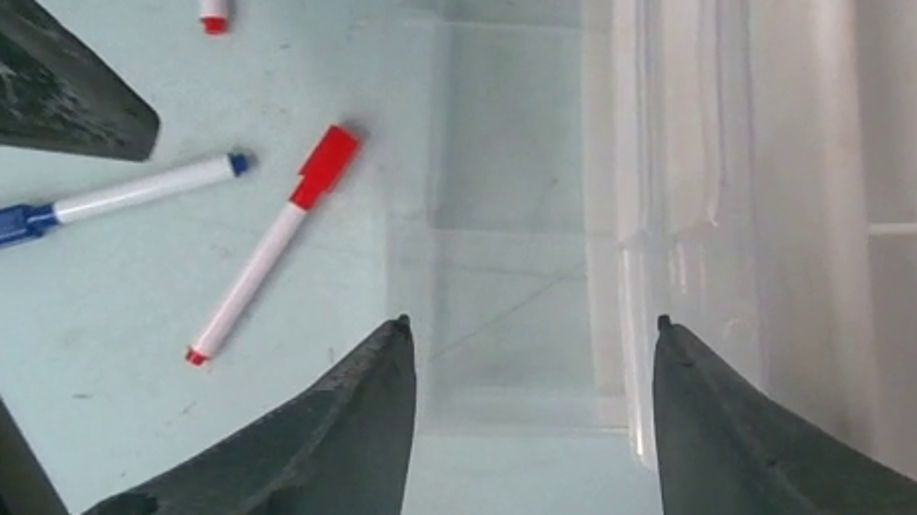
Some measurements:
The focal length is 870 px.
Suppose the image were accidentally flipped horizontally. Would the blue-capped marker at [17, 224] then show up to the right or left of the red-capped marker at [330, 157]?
right
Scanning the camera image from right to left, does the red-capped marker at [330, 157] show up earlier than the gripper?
no
